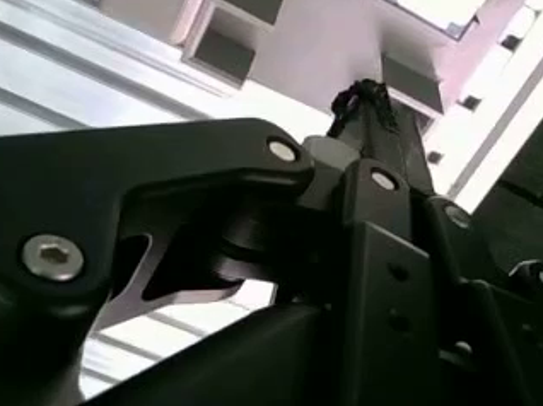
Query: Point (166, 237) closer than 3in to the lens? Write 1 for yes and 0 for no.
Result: 0
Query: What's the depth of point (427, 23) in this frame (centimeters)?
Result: 32.7
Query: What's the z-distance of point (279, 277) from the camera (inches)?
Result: 4.5
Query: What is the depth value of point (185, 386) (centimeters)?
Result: 7.1
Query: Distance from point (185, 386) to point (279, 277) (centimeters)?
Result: 4.6
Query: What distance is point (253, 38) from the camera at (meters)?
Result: 0.356
